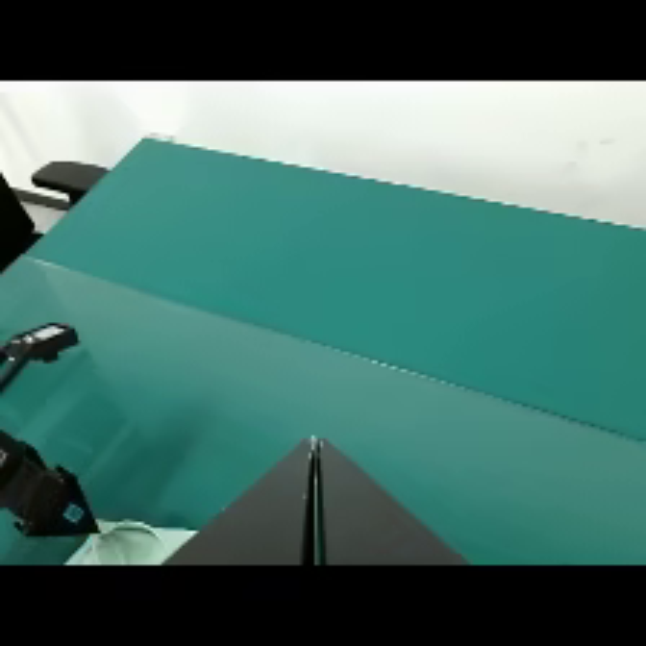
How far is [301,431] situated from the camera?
0.689 m

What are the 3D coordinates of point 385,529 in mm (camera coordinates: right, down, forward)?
(18, 29, 114)

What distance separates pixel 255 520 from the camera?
0.117 meters

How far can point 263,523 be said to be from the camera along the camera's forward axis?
11.6cm

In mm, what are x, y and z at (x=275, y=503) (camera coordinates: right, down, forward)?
(-1, 27, 125)

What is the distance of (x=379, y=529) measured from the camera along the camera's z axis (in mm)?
114

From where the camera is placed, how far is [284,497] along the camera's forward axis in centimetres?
12.8

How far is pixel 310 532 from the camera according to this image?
0.133m

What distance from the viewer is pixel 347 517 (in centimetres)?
11.9

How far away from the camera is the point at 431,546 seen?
0.354 feet

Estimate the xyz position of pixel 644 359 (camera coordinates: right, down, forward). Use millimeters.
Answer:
(369, 0, 673)

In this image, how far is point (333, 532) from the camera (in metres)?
0.120
